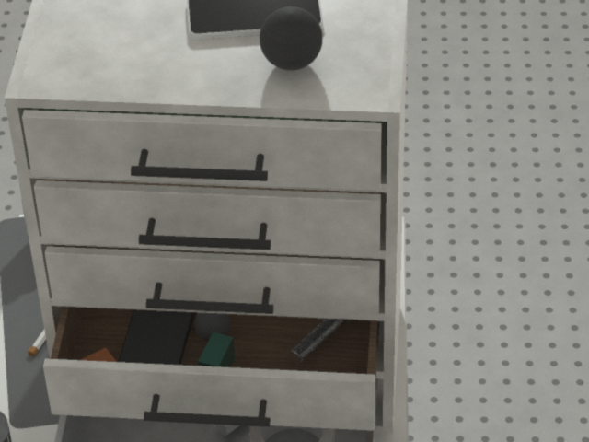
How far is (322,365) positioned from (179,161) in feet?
1.21

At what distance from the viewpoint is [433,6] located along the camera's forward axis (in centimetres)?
412.8

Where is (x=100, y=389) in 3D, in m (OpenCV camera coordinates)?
(-0.222, 0.192, 2.167)

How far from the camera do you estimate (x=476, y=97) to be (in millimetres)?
3915

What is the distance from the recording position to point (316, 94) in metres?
1.98

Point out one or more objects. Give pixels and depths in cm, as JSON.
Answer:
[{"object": "block", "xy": [218, 352], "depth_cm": 221.7}]

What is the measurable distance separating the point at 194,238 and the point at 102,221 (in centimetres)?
11.1

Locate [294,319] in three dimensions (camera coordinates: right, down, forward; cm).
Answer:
(0.1, 12.0, 230.2)

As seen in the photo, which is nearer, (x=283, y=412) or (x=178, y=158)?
(x=178, y=158)

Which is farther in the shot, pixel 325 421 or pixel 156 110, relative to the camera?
pixel 325 421

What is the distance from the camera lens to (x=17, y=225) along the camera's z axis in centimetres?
259.7

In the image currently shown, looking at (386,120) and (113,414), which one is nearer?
(386,120)

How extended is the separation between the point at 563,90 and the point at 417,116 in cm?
31.4

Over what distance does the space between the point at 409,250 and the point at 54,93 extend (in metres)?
1.70

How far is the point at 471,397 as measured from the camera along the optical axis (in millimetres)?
3350

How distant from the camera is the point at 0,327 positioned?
2465 millimetres

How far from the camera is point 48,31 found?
2.06m

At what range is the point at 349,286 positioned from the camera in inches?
83.76
